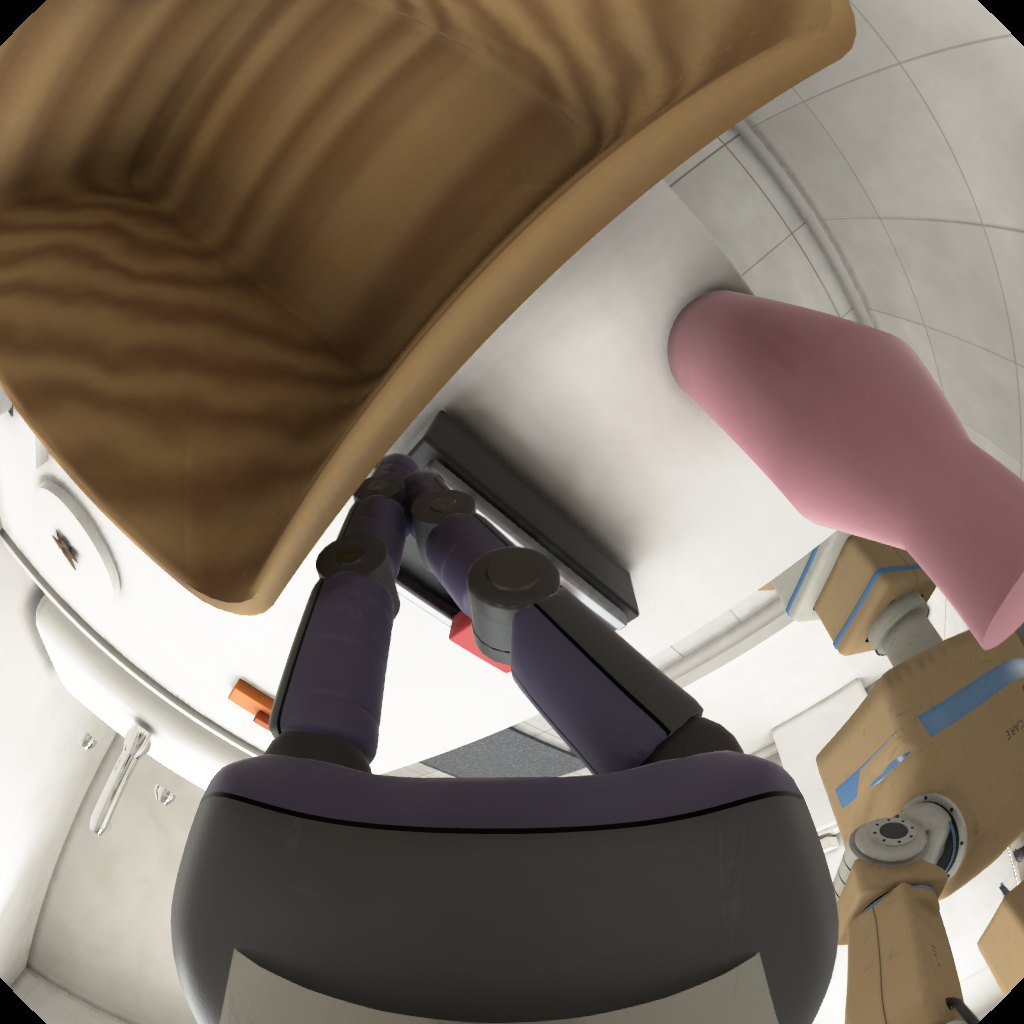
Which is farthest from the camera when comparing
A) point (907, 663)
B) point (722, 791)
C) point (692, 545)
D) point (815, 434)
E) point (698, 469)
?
point (907, 663)

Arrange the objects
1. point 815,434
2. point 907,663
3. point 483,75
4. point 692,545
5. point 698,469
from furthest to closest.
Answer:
point 907,663 → point 692,545 → point 698,469 → point 483,75 → point 815,434

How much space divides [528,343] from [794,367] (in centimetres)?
11.5

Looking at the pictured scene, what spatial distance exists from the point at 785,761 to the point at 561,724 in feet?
8.70

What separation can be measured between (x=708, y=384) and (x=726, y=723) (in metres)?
2.36

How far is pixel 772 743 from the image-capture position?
80.46 inches

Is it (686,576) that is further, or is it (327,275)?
(686,576)

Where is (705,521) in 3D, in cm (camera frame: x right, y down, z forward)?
(10.7, 0.5, 21.3)

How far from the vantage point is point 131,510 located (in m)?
0.07

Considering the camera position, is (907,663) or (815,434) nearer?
(815,434)

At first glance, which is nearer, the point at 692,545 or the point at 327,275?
the point at 327,275

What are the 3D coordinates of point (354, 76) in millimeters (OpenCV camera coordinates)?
(-65, -179, 95)

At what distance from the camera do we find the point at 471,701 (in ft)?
1.04

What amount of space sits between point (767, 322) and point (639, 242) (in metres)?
0.07

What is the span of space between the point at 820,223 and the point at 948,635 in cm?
168.8

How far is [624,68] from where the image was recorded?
65 millimetres

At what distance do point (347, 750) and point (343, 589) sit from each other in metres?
0.04

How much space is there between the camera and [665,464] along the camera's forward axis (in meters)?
0.20

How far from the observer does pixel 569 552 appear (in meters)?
0.19

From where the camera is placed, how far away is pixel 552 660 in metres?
0.07

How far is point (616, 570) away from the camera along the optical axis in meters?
0.22

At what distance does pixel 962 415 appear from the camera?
621mm

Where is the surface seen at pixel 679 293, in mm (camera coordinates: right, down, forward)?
(72, -93, 151)
